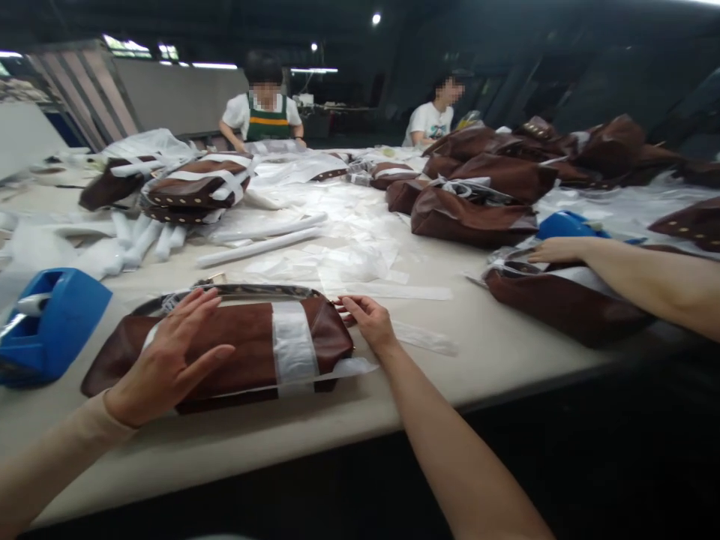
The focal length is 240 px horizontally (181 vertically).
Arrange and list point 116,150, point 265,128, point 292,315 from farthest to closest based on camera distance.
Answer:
point 265,128 > point 116,150 > point 292,315

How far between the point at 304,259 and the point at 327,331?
0.279 m

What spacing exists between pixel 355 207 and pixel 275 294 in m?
0.564

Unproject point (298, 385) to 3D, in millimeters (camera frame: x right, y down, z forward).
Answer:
(-78, 196, 296)

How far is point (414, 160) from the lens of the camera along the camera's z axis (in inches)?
56.74

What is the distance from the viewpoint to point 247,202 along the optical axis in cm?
75.7

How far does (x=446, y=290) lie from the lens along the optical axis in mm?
574

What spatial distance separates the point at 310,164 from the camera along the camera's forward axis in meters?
1.044

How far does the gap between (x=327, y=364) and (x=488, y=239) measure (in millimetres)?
598

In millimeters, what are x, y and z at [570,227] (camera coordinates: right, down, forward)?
(566, -158, 829)

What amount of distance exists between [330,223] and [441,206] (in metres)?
0.309

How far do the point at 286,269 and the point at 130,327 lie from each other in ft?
1.012

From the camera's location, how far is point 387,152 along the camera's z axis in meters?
1.674

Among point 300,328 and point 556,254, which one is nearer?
point 300,328

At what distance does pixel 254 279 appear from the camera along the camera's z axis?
0.476 meters

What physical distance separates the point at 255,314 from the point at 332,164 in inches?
38.67

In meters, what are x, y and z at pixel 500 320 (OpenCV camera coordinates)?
(0.246, 0.124, 0.513)

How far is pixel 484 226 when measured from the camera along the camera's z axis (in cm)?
69.3

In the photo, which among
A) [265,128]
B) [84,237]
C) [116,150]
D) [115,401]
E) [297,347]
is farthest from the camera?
[265,128]

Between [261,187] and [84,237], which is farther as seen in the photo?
[261,187]

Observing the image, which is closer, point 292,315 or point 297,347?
point 297,347

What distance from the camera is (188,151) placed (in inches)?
40.63

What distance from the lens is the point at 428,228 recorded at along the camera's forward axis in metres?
0.732
